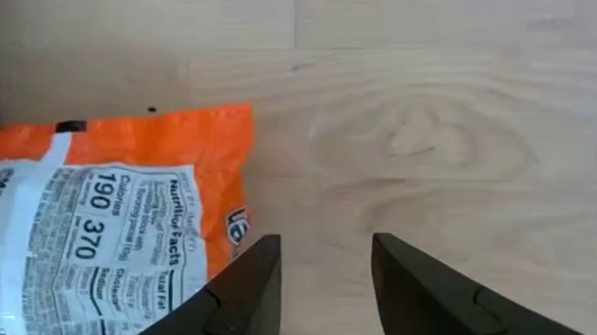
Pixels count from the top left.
[request] Guess how far the spot at (76, 268) is from the lens.
[reply] 12.1 cm
[request] Depth difference? the spot at (423, 212) vs. the orange chip bag at (97, 241).
[reply] 4.0 cm
[request] closer one? the spot at (355, 230) / the spot at (71, 266)
[reply] The spot at (71, 266)
[request] what depth is the spot at (291, 282) at
[reply] 17.3 cm
[request] Estimate the camera's range to the spot at (384, 326).
[reply] 9.7 cm
[request] Could you tell me how far apart the spot at (291, 282) and the orange chip bag at (97, 241) really are?
[reply] 8.0 cm
[request] distance from the spot at (384, 326) to the spot at (76, 268)?
[reply] 8.8 cm
[request] Say how far the spot at (355, 230) is from the spot at (71, 266).
[reply] 10.0 cm
